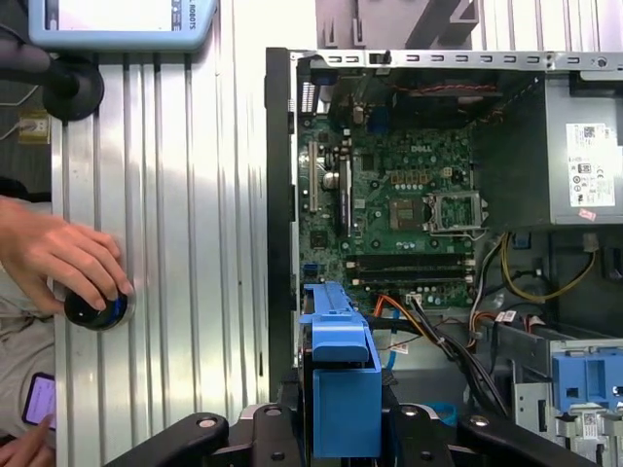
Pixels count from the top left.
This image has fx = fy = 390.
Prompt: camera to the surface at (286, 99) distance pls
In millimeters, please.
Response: 330 mm.

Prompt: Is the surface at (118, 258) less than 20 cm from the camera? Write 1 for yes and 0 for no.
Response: 0

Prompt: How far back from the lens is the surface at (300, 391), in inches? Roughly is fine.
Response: 5 in.

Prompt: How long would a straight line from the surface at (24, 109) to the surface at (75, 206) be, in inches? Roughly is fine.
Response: 46 in.

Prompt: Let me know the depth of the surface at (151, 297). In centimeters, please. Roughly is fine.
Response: 49 cm.

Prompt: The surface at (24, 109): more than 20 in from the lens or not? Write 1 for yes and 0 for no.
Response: 1

